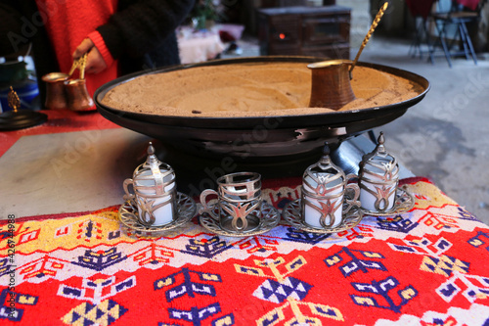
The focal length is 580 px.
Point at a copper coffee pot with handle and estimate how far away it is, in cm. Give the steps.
Position in the image: (68, 89)
Endpoints: (56, 109), (86, 54)
Apparent span = √((86 - 56)² + (109 - 54)²) = 63 px
Physical span ≈ 13.8 cm
Depth = focal length · physical span / apparent span = 580 · 13.8 / 63 = 127.0 cm
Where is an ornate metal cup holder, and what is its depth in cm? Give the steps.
Position in the image: (260, 228)
Endpoints: (201, 225), (279, 219)
Apparent span = √((279 - 201)² + (225 - 219)²) = 78 px
Physical span ≈ 12.1 cm
Depth = focal length · physical span / apparent span = 580 · 12.1 / 78 = 90.0 cm
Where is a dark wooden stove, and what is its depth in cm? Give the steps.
Position in the image: (305, 31)
Endpoints: (258, 30), (349, 32)
Apparent span = √((349 - 258)² + (32 - 30)²) = 91 px
Physical span ≈ 58.8 cm
Depth = focal length · physical span / apparent span = 580 · 58.8 / 91 = 374.8 cm
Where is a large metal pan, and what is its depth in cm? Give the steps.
Position in the image: (258, 127)
Endpoints: (109, 118), (425, 92)
Apparent span = √((425 - 109)² + (118 - 92)²) = 317 px
Physical span ≈ 50.5 cm
Depth = focal length · physical span / apparent span = 580 · 50.5 / 317 = 92.4 cm
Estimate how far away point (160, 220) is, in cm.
90.4
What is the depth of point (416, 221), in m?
0.928
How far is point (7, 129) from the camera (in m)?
1.360
